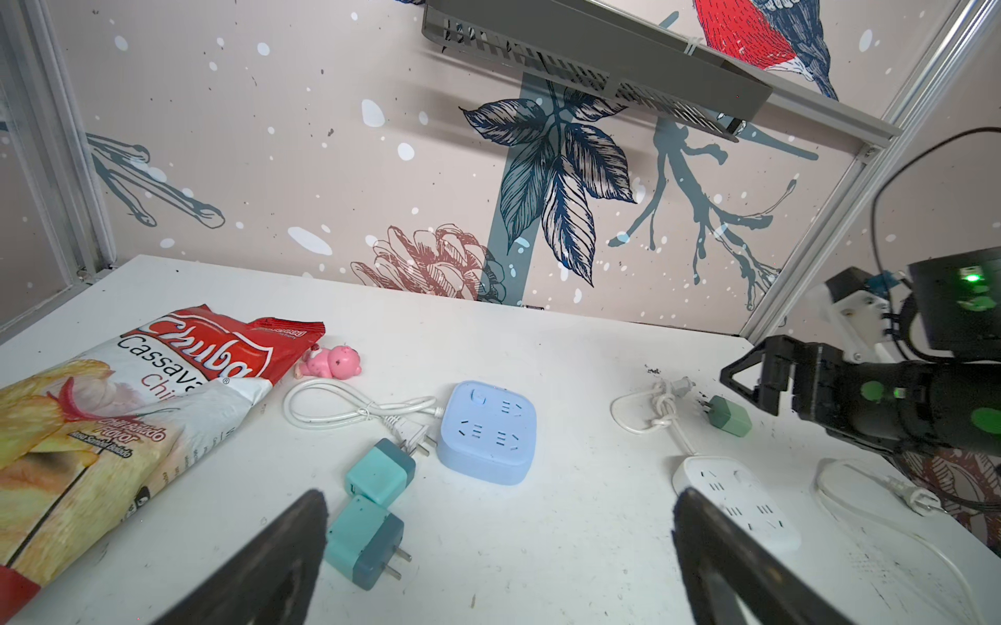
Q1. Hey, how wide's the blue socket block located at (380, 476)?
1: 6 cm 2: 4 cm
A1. 2

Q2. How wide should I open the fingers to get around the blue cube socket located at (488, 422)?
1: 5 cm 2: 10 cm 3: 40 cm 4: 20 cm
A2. 2

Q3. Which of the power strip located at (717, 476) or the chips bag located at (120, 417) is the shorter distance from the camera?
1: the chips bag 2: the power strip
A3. 1

